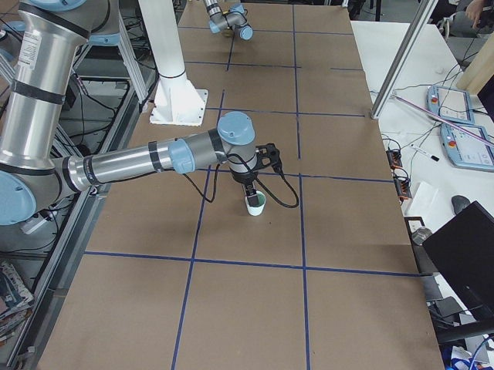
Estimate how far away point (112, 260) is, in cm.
102.2
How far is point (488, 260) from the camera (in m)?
0.759
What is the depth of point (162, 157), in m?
0.727
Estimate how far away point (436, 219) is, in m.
1.232
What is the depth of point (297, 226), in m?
1.100
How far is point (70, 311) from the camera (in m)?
0.927
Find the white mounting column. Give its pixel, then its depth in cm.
(175, 100), 136.0 cm
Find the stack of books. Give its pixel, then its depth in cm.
(16, 301), 151.7 cm
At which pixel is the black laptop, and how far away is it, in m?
(463, 249), 0.825 m
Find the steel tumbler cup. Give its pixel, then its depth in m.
(420, 235), 1.088 m
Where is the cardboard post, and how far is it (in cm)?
(479, 70), 159.7 cm
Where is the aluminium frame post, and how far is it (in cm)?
(405, 57), 114.8 cm
